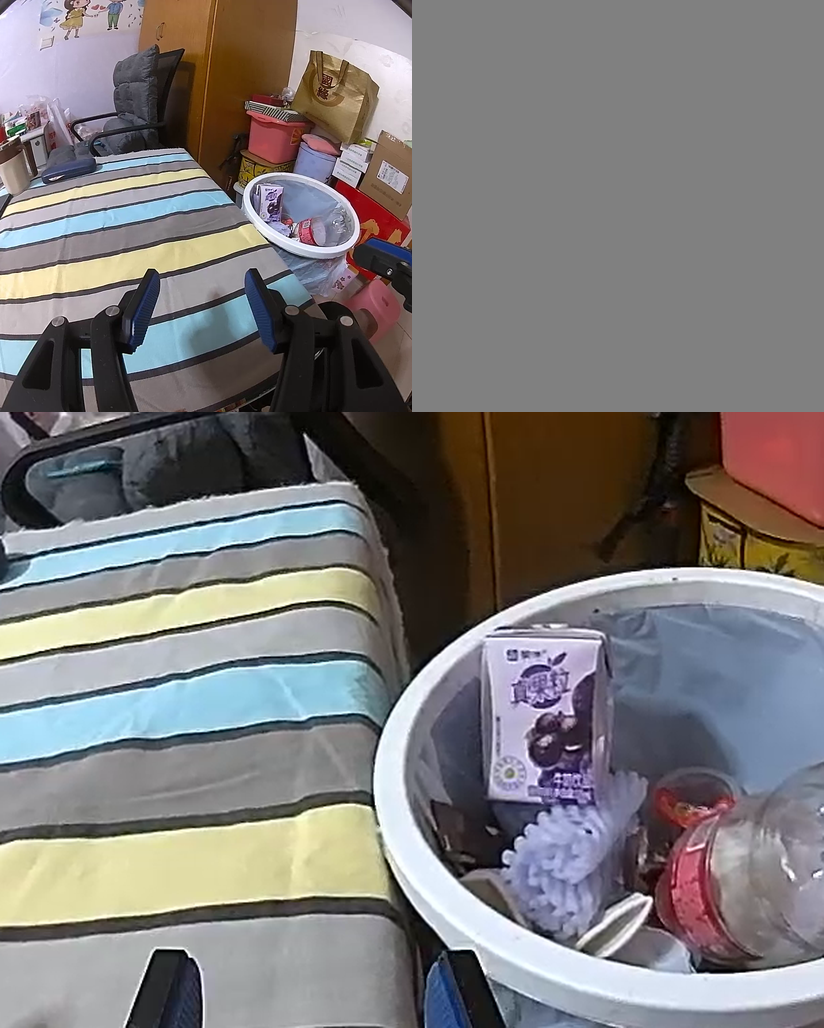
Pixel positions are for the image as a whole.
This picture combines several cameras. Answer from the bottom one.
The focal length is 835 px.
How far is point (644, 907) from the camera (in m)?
0.285
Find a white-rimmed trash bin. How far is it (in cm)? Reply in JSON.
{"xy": [704, 1018], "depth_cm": 19.2}
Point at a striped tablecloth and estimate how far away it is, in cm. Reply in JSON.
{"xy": [51, 756], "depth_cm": 36.7}
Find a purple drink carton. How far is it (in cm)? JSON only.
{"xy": [547, 715], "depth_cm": 32.5}
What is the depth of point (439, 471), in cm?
81.1
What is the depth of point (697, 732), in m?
0.379
